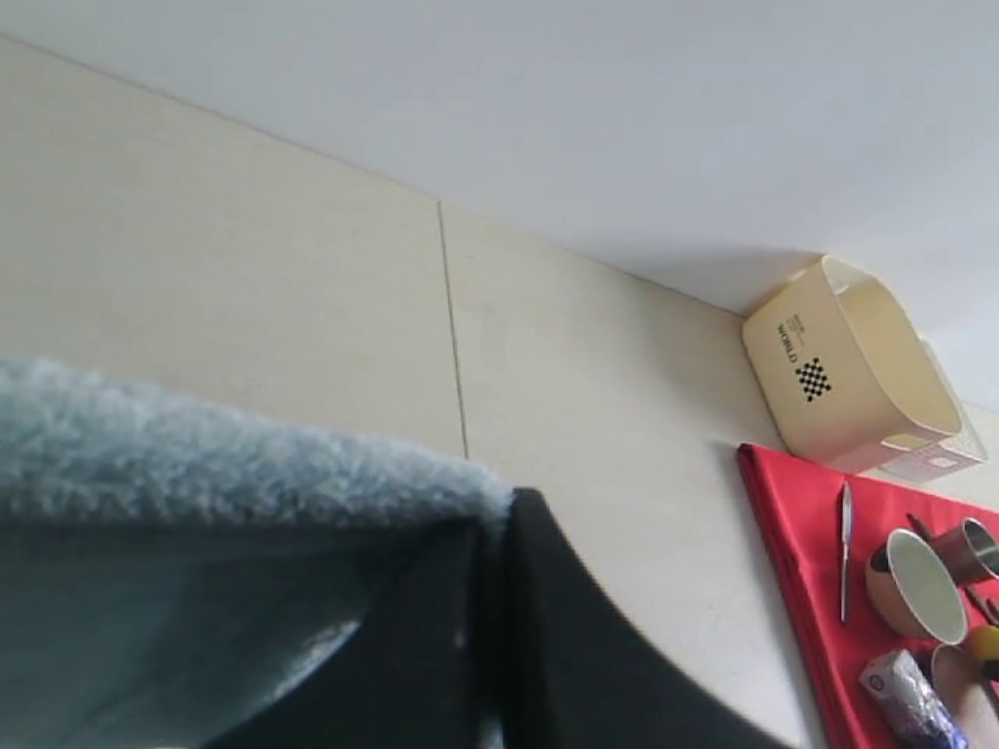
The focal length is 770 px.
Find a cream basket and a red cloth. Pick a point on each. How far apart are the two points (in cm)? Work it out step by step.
Cream basket: pixel (837, 365), depth ≈ 91.1 cm
Red cloth: pixel (789, 578), depth ≈ 81.3 cm
Gap in the image plane ≈ 23.9 cm
Depth gap = 91.1 − 81.3 = 9.8 cm
Total distance = √(gap in the image plane² + depth gap²) = √(23.9² + 9.8²) = 25.8 cm
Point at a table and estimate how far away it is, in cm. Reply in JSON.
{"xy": [234, 234], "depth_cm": 64.1}
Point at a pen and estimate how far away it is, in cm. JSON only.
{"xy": [846, 545], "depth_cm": 90.6}
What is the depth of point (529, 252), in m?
0.873
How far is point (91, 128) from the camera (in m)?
0.619
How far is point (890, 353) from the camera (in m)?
1.026
